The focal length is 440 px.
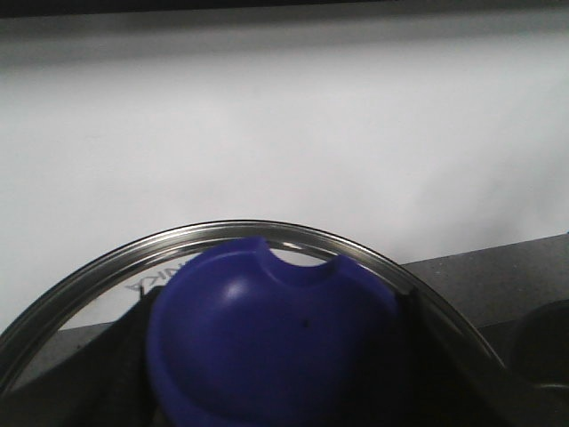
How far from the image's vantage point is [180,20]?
30.2 centimetres

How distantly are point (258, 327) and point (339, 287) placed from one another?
0.068 feet

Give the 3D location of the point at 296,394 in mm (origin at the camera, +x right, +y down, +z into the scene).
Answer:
(2, 41, 91)

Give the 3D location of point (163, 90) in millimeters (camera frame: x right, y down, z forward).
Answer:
(-90, -78, 324)

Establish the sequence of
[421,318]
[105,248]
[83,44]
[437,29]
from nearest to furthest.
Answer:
[421,318], [83,44], [437,29], [105,248]

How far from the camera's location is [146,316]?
9.1cm

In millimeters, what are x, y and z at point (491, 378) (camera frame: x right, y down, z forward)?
(33, 29, 71)

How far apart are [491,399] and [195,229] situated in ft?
0.443

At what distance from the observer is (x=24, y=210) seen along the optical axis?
13.61 inches

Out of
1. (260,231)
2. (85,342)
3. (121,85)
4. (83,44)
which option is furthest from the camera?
(85,342)

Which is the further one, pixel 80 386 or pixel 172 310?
pixel 172 310

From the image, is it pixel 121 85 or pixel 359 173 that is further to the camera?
pixel 359 173

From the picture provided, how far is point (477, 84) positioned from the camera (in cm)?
40.2

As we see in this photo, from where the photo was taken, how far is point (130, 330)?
84 millimetres

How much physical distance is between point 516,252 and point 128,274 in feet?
1.640

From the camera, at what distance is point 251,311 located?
0.101 meters

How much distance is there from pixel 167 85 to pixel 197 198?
10.4 centimetres

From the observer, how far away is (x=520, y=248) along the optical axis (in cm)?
54.1

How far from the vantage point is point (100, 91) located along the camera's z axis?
0.312m

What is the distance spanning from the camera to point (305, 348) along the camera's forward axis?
97mm

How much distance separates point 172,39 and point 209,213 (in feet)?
0.508

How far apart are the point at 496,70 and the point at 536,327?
0.235 m
